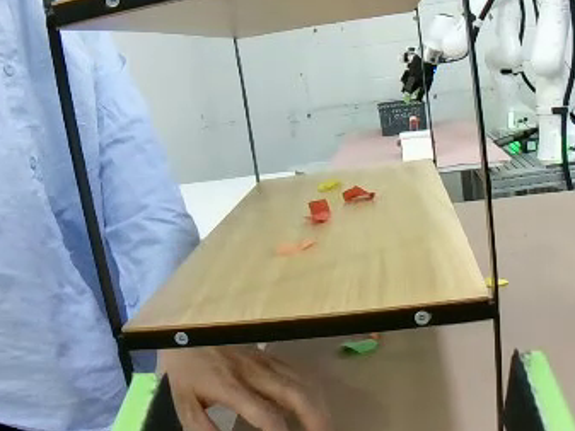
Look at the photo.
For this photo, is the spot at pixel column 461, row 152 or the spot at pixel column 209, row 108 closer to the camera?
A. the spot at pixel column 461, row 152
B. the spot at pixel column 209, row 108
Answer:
A
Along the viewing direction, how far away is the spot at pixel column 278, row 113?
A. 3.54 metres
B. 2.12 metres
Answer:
A
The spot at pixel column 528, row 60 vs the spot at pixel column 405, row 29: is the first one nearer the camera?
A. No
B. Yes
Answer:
B
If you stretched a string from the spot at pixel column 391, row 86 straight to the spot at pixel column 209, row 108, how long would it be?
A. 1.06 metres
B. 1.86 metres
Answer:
A
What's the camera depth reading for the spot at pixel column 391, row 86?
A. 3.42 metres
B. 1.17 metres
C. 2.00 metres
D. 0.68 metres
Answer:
A
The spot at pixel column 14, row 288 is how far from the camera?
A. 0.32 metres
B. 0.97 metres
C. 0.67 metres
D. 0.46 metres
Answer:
D
